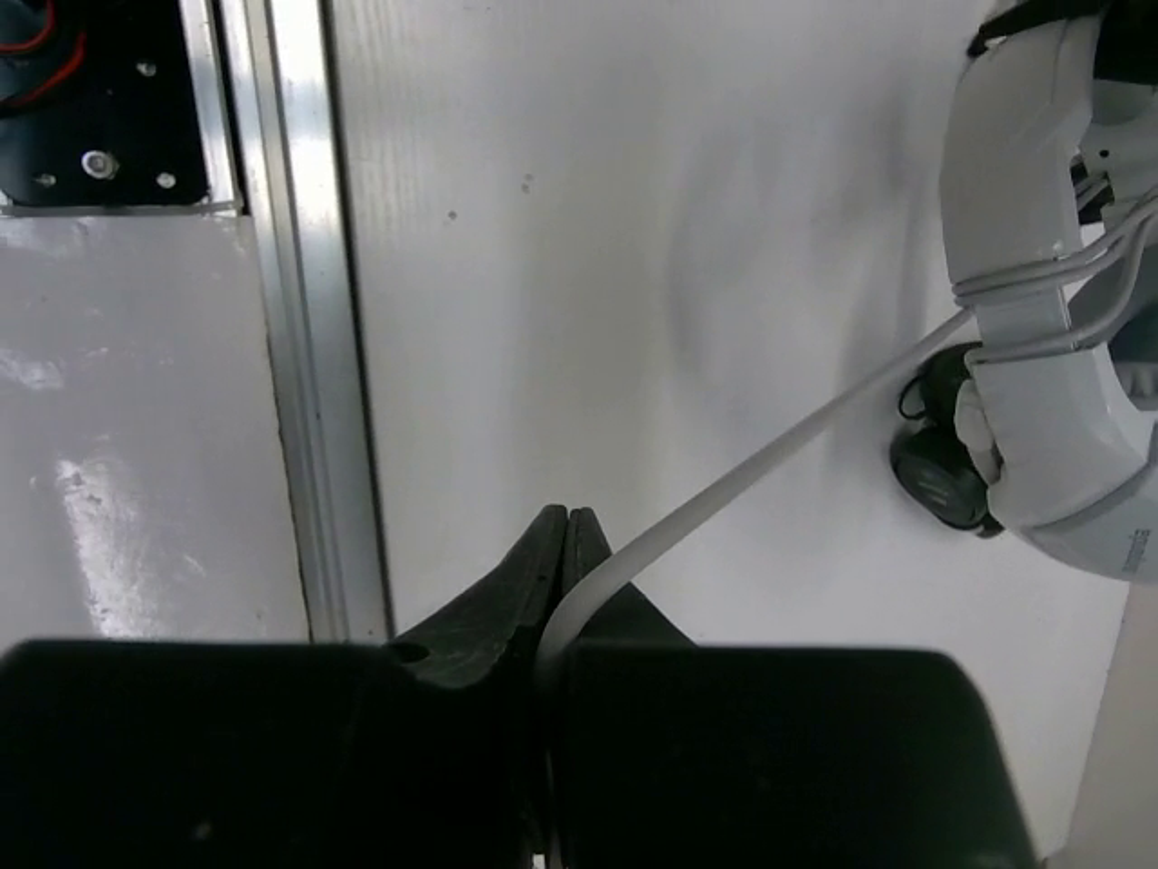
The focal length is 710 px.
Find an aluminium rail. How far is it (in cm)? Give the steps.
Location: (299, 308)
Endpoints: (268, 325), (353, 315)
Apparent size = √((353 − 268)² + (325 − 315)²) = 86 px
Physical size ≈ 3.7 cm
Distance from the camera = focal length × physical size / apparent size = 710 × 3.7 / 86 = 30.5 cm
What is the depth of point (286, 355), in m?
0.322
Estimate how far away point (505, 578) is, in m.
0.101
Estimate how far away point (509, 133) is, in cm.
33.6
